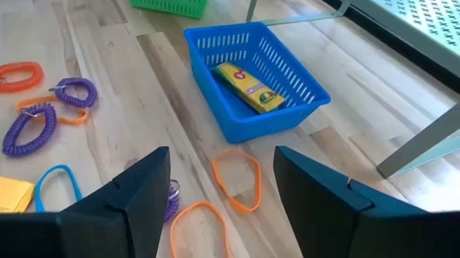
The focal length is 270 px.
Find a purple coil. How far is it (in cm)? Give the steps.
Position in the image: (16, 151)
Edges: (12, 156), (50, 104)
Size in the image = sqrt((50 - 12)^2 + (156 - 104)^2) = 64 px
Physical size ≈ 6.1 cm
Depth = focal length * physical size / size in the image = 270 * 6.1 / 64 = 25.7 cm
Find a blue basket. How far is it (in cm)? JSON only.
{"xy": [243, 44], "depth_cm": 36.7}
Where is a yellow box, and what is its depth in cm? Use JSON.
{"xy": [5, 193], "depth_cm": 21.5}
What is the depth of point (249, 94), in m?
0.32
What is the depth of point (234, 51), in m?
0.37
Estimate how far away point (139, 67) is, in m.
0.36
